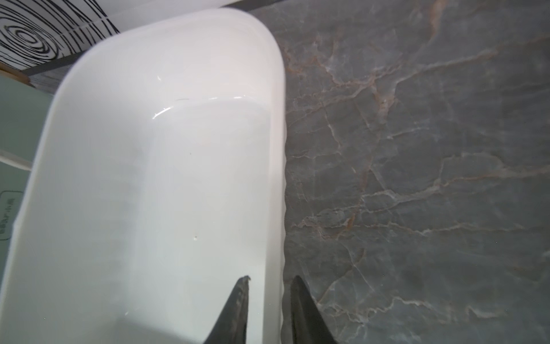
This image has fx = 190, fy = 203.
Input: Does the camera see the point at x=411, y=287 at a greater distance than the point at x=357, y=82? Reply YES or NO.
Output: NO
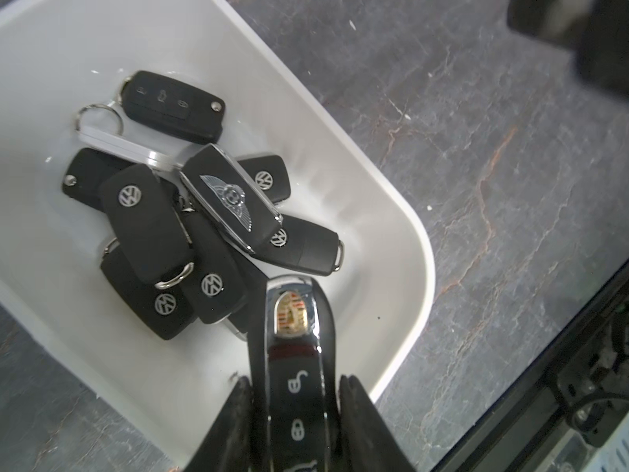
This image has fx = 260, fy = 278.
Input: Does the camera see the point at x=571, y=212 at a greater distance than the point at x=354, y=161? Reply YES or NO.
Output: YES
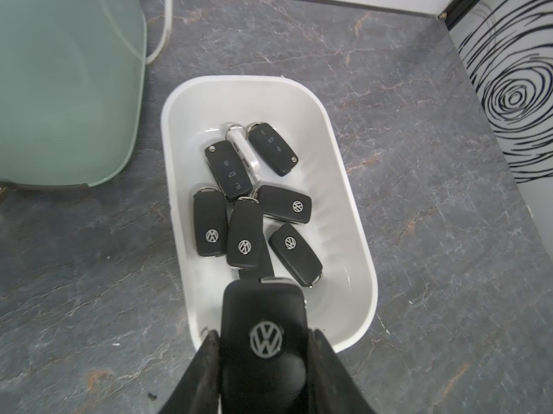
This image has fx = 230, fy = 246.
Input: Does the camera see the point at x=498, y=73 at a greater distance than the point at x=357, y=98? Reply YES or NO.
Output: YES
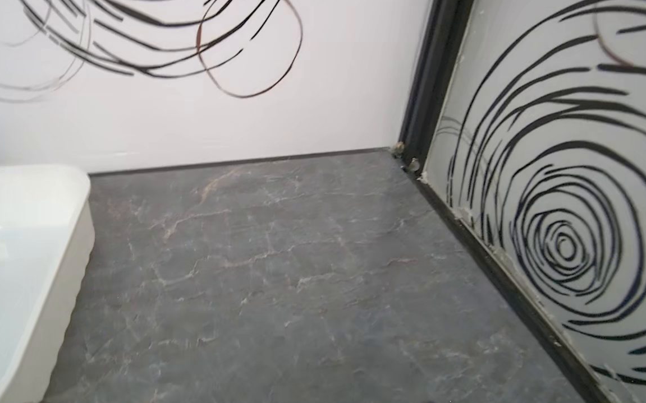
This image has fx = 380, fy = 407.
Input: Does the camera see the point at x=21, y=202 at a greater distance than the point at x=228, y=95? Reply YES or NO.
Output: NO
